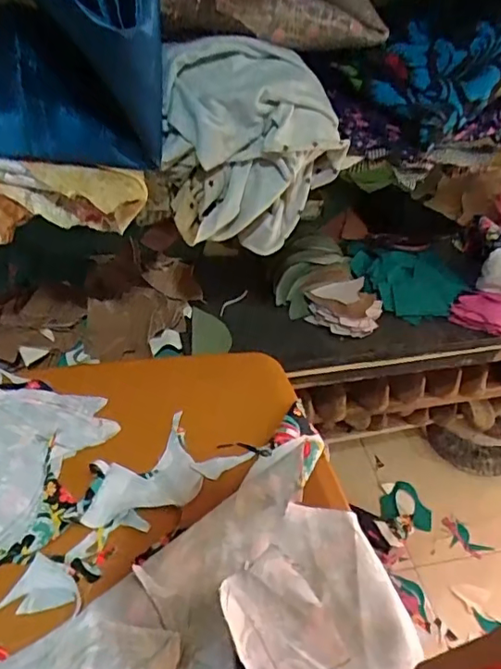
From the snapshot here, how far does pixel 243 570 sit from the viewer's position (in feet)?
1.324

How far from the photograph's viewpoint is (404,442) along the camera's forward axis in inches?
52.94

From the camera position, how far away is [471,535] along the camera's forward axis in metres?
1.206

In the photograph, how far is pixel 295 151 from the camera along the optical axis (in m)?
0.514

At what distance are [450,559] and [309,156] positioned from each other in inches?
38.95

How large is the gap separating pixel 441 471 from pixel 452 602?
30.8 centimetres

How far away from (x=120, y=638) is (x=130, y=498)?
113 mm

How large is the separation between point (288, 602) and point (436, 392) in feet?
2.190

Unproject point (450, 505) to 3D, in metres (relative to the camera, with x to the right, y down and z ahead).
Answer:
(0.463, 0.397, 1.244)

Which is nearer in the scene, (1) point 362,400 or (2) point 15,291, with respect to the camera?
(2) point 15,291

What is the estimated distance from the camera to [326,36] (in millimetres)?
583

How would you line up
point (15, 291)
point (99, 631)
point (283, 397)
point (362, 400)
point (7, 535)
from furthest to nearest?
1. point (362, 400)
2. point (15, 291)
3. point (283, 397)
4. point (7, 535)
5. point (99, 631)

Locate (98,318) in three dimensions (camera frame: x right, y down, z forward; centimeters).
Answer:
(-20.4, -2.1, 71.9)

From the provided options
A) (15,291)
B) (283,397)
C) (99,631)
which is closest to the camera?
(99,631)

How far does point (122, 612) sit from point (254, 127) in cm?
42.2

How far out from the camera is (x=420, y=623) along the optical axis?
3.485 feet

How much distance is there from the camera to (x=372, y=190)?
1005 millimetres

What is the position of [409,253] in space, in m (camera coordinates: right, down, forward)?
(0.257, -0.130, 0.864)

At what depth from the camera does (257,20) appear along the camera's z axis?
0.532 m

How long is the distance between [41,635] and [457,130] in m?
0.597

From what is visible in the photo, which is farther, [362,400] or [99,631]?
[362,400]

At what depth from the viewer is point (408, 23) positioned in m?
0.586

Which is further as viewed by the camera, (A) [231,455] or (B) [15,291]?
(B) [15,291]
